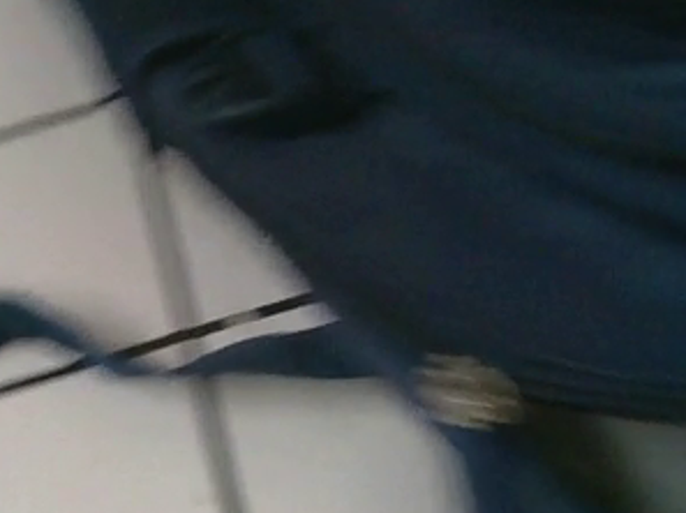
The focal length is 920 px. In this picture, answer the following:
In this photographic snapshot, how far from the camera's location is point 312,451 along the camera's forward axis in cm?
22.4

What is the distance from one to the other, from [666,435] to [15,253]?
185 mm

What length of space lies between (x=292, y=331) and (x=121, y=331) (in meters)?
0.049

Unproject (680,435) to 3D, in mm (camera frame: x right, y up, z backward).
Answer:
(77, -41, -219)

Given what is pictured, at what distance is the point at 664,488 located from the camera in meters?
0.212

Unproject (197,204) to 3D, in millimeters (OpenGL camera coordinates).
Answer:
(-44, 16, -274)

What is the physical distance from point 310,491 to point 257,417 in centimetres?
2.4

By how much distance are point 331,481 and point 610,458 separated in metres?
0.064

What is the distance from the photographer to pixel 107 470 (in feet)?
0.737

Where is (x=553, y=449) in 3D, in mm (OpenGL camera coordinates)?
(48, -45, -217)

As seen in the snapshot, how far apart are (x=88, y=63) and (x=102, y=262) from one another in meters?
0.090

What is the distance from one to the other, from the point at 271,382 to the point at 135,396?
37mm

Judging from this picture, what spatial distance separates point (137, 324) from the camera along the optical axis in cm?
25.0

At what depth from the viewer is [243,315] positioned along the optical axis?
24.9cm

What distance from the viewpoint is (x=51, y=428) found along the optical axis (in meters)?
0.232

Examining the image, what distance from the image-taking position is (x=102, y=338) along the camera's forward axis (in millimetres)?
248

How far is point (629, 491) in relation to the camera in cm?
21.2

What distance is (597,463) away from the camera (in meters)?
0.216
